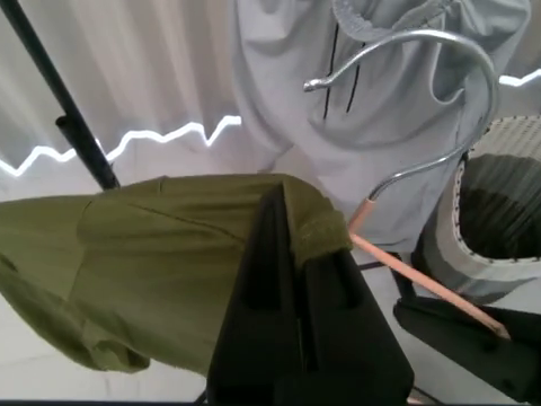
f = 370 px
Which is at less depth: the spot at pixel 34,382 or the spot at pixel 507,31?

Closer: the spot at pixel 507,31

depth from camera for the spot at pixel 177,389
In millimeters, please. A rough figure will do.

The depth is 1033mm.

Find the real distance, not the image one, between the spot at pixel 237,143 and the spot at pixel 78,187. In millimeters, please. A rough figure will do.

Straight line: 657mm.

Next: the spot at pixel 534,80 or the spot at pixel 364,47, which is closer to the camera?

The spot at pixel 364,47 is closest.

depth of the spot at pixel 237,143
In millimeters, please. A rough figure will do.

Roughly 1548mm.

